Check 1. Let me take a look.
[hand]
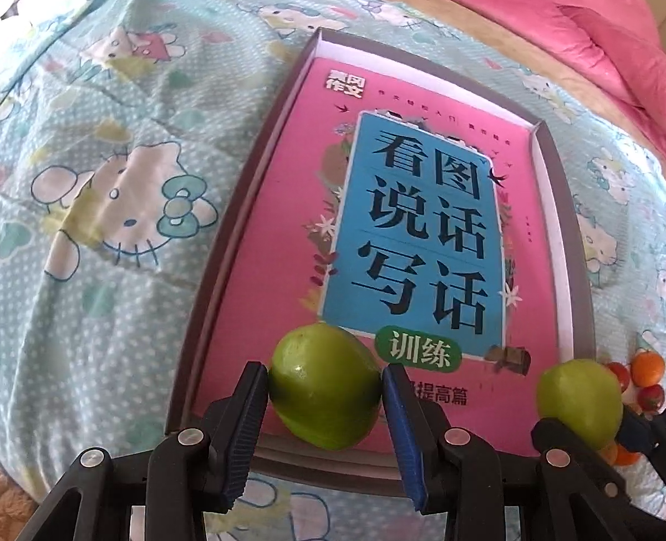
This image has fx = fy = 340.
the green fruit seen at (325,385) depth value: 0.105 metres
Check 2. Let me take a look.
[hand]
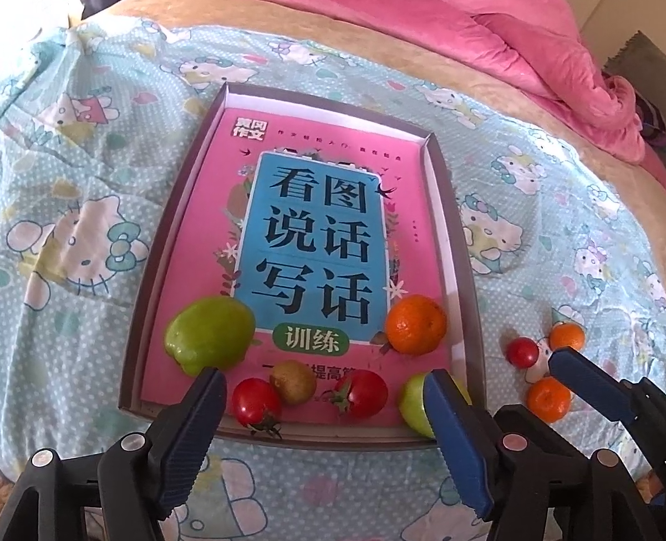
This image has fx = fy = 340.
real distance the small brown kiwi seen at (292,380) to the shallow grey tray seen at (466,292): 0.150 metres
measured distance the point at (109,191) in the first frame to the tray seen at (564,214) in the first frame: 0.317 metres
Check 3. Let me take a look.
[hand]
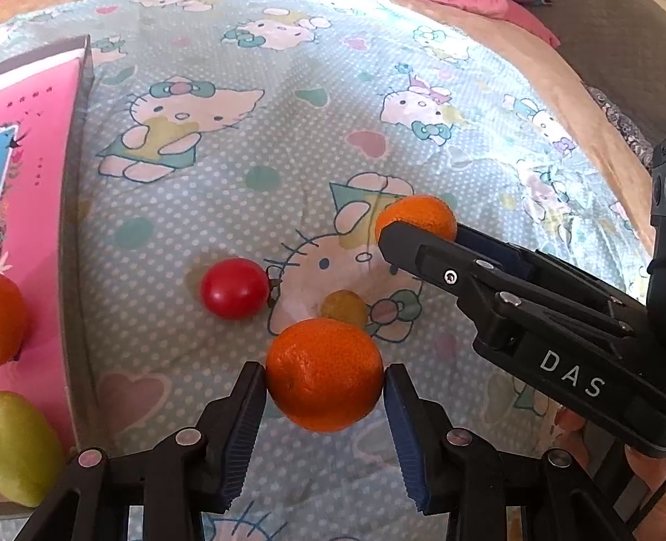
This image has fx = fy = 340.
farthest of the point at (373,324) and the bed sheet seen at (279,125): the bed sheet seen at (279,125)
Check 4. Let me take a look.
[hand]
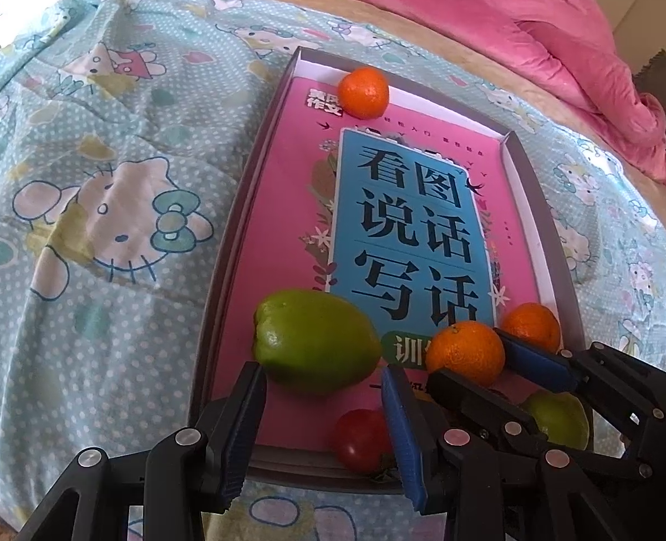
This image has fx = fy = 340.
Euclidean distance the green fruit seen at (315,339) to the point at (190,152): 0.149 metres
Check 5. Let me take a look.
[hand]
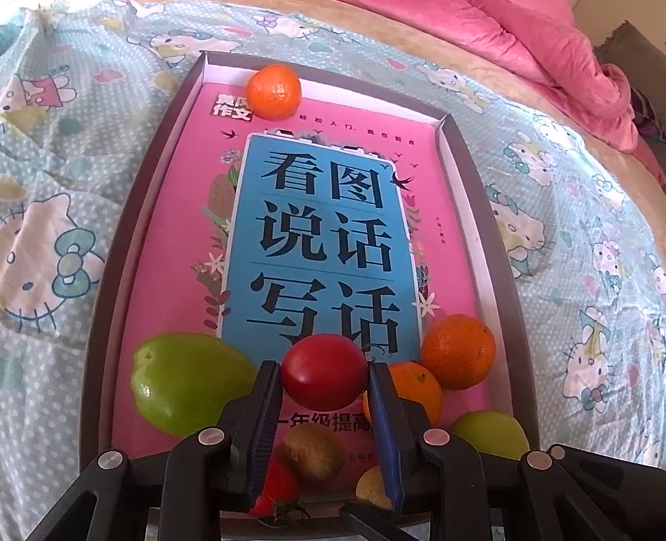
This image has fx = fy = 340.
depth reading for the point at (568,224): 0.346 metres
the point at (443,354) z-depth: 0.162 metres
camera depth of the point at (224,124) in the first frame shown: 0.201 metres
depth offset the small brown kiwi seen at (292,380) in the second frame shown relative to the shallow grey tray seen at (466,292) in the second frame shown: -0.068 metres
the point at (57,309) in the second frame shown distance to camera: 0.173 metres
